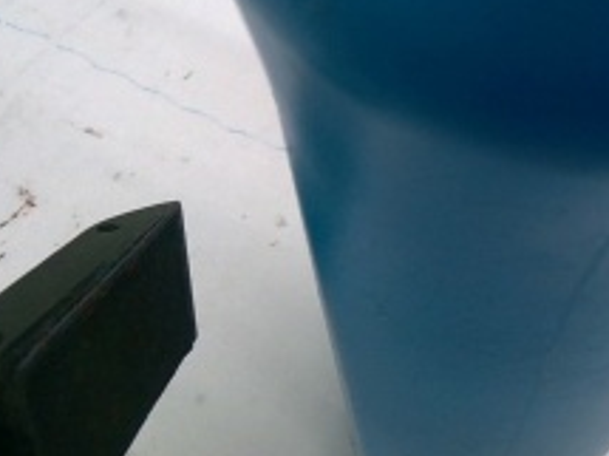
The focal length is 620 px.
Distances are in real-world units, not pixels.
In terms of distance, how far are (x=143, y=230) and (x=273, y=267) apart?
0.350ft

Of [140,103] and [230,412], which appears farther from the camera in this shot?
[140,103]

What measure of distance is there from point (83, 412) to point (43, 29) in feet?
0.748

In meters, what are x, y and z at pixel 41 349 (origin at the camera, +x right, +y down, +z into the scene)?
(-0.025, 0.012, 0.066)

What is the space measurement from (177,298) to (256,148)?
12.9 cm

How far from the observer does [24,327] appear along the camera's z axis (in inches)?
2.66

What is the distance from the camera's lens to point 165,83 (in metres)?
0.240

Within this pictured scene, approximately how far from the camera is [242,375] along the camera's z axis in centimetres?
17.9

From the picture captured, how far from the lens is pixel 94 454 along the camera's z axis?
0.247 feet

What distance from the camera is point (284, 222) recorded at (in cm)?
20.2

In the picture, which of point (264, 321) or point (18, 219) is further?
point (18, 219)

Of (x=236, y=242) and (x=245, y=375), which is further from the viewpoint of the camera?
(x=236, y=242)

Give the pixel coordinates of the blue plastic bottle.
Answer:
[559, 202]

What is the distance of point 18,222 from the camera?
0.705 feet

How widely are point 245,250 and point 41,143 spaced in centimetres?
8.7

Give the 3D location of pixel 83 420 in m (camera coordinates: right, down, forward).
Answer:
(-0.023, 0.021, 0.073)

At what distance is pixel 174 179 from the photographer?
216 mm

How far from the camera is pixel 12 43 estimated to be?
26.0cm
